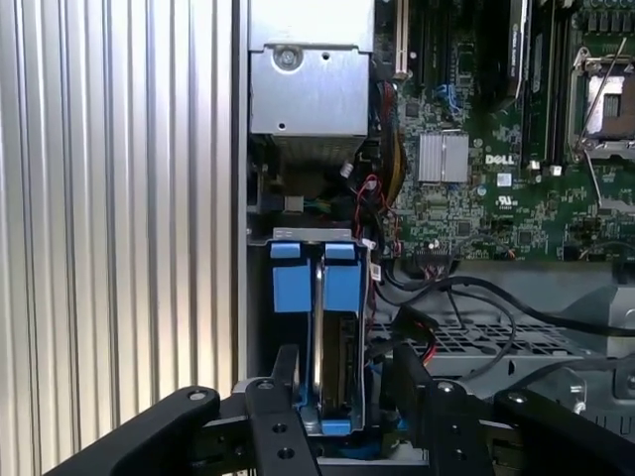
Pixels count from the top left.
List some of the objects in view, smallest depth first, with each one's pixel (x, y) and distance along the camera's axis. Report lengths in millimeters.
black cable: [581, 364]; 253 mm
black cable: [387, 147]; 286 mm
black cable: [508, 345]; 290 mm
green motherboard: [511, 194]; 356 mm
black cable: [454, 256]; 359 mm
black cable: [388, 266]; 361 mm

